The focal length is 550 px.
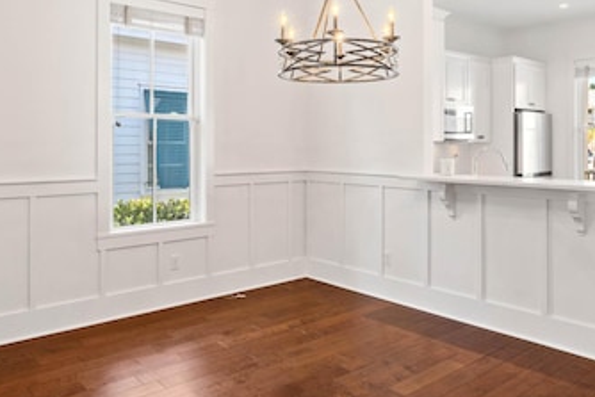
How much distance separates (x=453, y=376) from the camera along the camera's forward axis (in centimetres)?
330

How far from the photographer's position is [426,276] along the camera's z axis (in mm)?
4475

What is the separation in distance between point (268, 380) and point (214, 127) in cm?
226

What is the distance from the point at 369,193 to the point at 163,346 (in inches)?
84.7

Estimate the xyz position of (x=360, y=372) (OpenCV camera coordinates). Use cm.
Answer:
(36, 99, 333)

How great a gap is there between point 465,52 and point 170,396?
20.1 ft

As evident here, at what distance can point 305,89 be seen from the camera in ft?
17.4

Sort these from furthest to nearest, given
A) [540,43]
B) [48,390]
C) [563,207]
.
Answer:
[540,43]
[563,207]
[48,390]

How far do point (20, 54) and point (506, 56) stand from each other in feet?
21.4

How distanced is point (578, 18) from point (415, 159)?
441 cm

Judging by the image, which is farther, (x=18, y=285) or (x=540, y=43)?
(x=540, y=43)

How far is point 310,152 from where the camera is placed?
5.35 meters

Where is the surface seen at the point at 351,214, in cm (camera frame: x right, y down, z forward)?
(49, 13, 503)

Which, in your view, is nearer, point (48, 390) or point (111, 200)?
point (48, 390)

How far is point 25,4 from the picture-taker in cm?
360

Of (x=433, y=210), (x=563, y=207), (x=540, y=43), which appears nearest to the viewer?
(x=563, y=207)

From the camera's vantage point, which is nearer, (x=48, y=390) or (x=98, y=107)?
(x=48, y=390)

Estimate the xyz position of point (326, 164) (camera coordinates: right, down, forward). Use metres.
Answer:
(0.28, -0.34, 5.21)

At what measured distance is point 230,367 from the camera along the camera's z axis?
133 inches

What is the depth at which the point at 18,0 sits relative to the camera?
3566 mm

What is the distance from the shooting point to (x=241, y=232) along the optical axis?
4991 millimetres

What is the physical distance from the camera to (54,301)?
394 centimetres

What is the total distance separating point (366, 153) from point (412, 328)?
1546 millimetres
